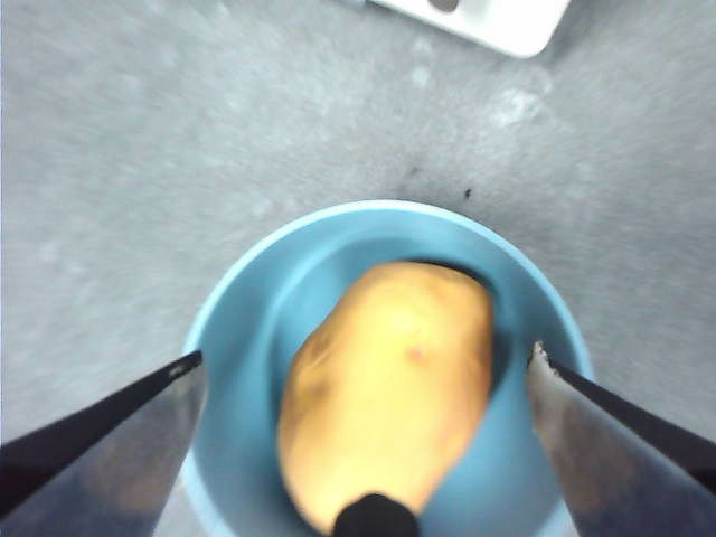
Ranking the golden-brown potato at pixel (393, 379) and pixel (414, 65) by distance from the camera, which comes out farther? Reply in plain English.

Of the golden-brown potato at pixel (393, 379) and pixel (414, 65), the more distant from the viewpoint is pixel (414, 65).

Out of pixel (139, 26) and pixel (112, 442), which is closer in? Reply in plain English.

Checking pixel (139, 26) against pixel (112, 442), the one with less depth is pixel (112, 442).

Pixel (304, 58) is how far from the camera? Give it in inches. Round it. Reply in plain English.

The distance between the lens and pixel (304, 58) is 9 inches.

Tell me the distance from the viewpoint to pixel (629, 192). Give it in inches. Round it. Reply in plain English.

The estimated depth of pixel (629, 192) from the camera is 8 inches.

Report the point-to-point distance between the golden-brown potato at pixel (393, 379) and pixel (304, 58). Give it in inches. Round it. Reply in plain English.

The direct distance between the golden-brown potato at pixel (393, 379) and pixel (304, 58) works out to 6 inches.

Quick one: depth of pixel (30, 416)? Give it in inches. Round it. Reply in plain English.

The range from the camera to pixel (30, 416) is 8 inches.

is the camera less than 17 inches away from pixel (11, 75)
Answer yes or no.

Yes.

